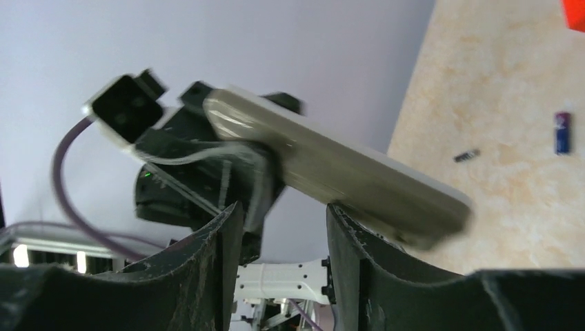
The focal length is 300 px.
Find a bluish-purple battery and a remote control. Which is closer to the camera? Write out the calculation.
Bluish-purple battery: pixel (563, 132), depth ≈ 29.4 cm
Remote control: pixel (338, 169), depth ≈ 12.9 cm
Comparison: 12.9 < 29.4
Closer to the camera: remote control
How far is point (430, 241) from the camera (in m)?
0.128
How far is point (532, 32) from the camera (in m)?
0.356
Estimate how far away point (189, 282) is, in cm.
6.8
